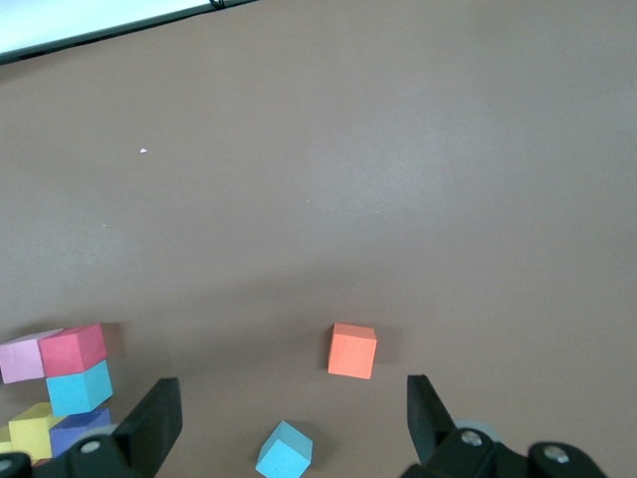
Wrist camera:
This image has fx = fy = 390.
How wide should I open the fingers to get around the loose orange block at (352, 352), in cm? 6.5 centimeters
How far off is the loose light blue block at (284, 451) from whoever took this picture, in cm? 56.5 centimeters
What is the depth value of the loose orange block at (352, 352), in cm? 55.2 centimeters
